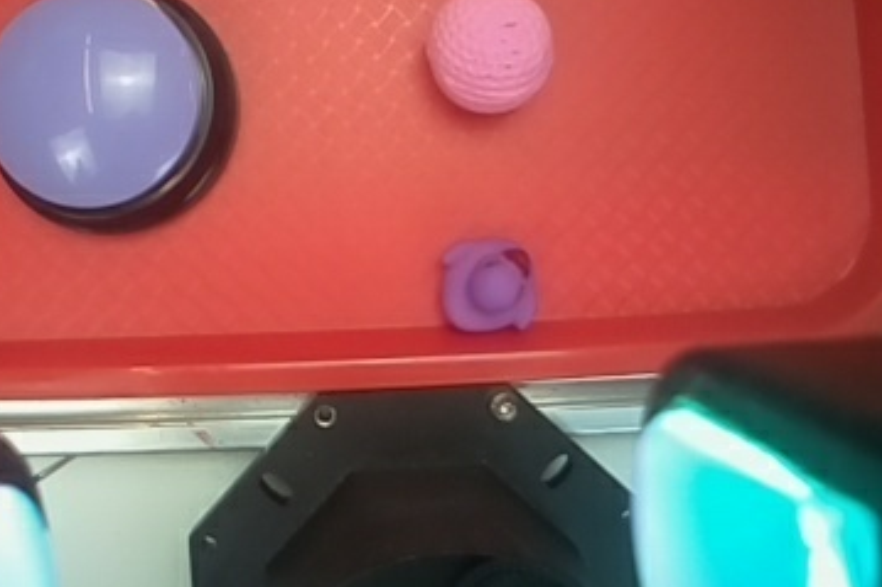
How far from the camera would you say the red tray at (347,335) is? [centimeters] Roughly 28.3cm from the viewpoint.
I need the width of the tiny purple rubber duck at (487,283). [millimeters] Best guess: 32mm.
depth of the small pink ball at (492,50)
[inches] Approximately 10.5in.
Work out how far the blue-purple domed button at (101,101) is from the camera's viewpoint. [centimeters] Close to 25.9cm.
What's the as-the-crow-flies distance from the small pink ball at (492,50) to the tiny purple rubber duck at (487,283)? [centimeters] They're about 7.8cm apart.
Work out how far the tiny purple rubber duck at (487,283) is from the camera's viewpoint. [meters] 0.273m, roughly.
